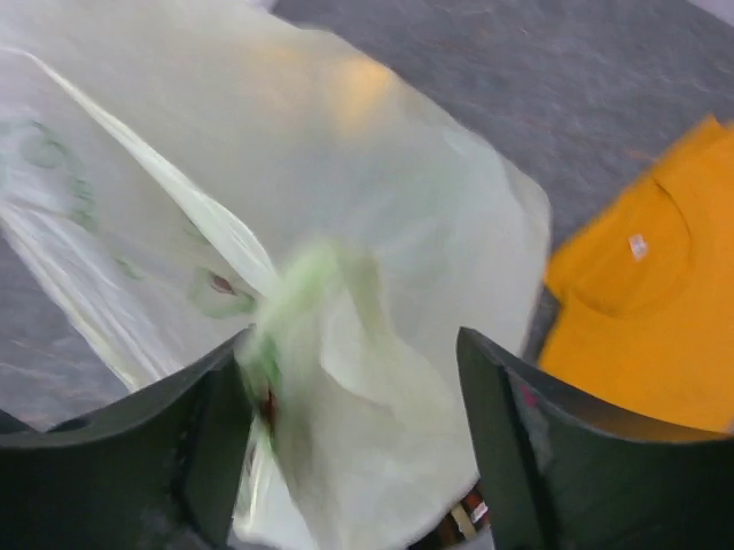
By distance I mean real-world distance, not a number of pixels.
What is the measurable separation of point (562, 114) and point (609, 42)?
0.09m

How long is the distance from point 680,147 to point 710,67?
3.58 inches

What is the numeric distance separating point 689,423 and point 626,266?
15.9 cm

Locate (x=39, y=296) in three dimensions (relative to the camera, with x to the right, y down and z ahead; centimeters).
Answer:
(-32.5, 2.0, 44.3)

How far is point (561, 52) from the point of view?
44.8cm

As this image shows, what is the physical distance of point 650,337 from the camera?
1.385 feet

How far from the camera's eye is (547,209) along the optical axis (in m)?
0.44

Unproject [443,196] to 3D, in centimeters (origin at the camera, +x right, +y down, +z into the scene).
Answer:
(7.2, -7.3, 41.3)

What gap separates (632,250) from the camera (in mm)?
429

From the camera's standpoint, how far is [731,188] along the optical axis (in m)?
0.43

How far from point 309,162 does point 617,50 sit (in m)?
0.33

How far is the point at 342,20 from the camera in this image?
1.474ft

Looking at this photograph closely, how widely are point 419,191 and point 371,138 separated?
67mm

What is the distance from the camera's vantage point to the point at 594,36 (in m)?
0.45

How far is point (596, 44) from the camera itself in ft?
1.47

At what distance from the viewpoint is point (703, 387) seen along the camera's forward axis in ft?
1.38

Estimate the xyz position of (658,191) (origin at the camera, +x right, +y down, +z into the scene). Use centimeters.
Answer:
(28.6, -8.2, 43.2)

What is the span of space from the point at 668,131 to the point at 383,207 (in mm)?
301
